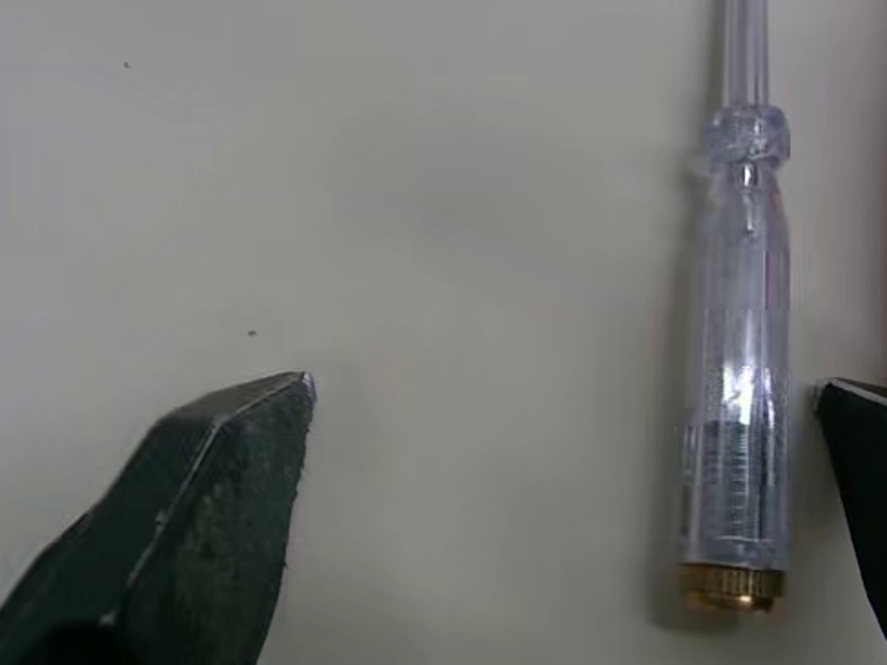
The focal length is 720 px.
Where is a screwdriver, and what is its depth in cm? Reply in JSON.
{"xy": [733, 538], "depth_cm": 8.4}
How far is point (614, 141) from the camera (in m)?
0.11
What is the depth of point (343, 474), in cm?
9.4
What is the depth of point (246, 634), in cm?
7.5
